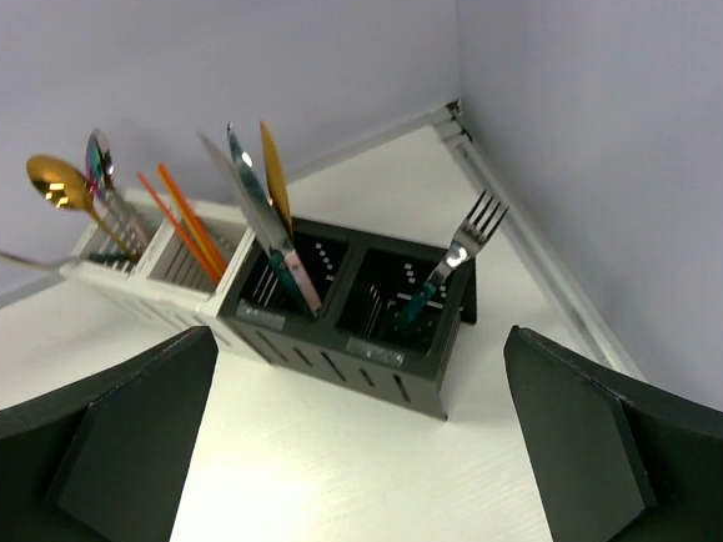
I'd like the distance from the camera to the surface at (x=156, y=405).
Approximately 10.9 cm.
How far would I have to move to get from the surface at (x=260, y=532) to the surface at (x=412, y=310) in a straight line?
I get 24.2 cm.
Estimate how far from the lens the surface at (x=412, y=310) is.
40.9 cm from the camera.
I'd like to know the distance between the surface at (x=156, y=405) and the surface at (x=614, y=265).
About 43.6 cm.
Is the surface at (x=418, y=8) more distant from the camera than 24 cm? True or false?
true
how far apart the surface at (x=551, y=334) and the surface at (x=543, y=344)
Close to 38.0 cm.
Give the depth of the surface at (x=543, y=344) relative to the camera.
Estimated at 12.1 cm.
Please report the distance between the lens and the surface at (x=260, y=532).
The camera is 43.6 cm from the surface at (x=260, y=532).
